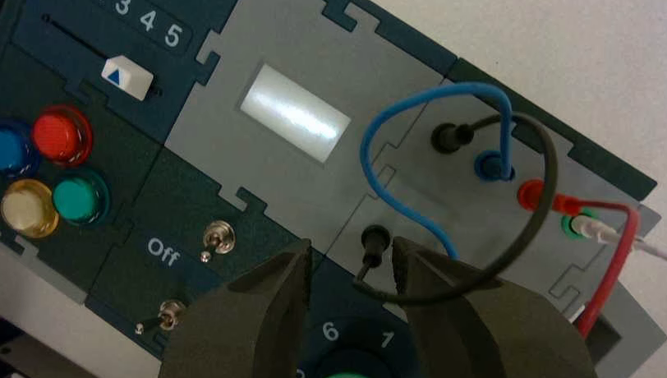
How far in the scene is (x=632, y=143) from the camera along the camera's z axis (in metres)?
0.221

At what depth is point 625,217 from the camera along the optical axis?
0.488ft

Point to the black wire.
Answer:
(547, 168)

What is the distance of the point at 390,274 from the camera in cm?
16.9

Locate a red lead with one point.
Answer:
[619, 248]

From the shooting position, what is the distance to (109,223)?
188 mm

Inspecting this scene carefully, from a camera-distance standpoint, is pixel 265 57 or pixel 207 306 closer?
pixel 207 306

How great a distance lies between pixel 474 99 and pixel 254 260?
130mm

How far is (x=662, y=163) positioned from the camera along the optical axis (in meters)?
0.221

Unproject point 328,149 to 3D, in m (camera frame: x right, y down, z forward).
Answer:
(-0.002, -0.019, 0.165)

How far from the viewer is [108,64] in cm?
15.9

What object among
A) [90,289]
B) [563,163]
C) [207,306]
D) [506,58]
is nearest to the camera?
[207,306]

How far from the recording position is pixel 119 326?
198 millimetres

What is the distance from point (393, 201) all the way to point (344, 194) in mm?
23

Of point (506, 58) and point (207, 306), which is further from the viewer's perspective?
point (506, 58)

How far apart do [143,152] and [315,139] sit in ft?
0.297

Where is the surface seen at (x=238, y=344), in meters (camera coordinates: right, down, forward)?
(-0.019, 0.031, 0.070)

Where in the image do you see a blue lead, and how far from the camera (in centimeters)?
(431, 94), 15.2 centimeters

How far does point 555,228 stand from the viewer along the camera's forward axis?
15.4 cm

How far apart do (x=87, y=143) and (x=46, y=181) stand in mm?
36
